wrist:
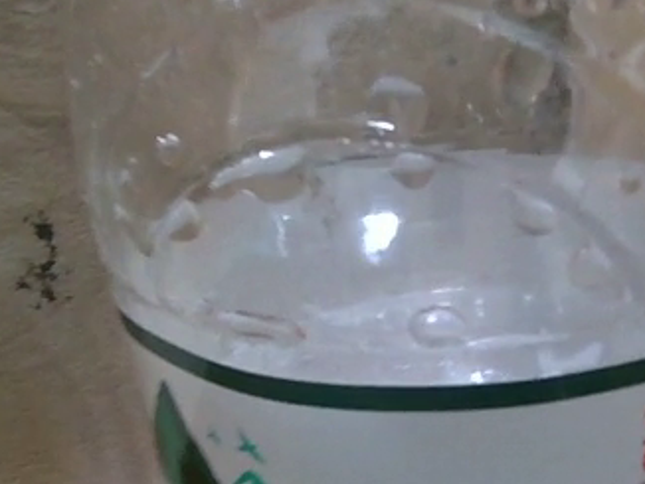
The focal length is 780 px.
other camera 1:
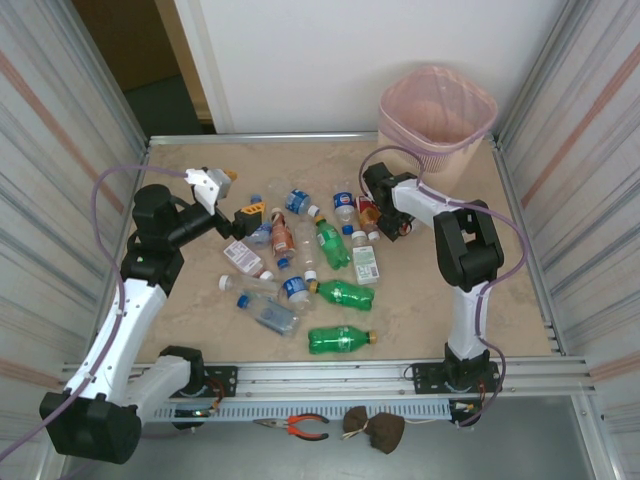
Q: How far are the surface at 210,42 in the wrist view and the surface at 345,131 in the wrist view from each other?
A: 0.7 inches.
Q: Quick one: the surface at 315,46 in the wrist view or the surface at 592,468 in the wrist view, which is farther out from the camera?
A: The surface at 315,46 in the wrist view.
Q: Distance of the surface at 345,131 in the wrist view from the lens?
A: 3.6 inches.
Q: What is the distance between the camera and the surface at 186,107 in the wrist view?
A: 3.6 inches.
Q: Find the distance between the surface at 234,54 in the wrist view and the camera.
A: 3.6 inches.
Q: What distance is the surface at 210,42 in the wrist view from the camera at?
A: 3.5 inches.
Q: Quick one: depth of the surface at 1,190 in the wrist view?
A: 3.6 inches.
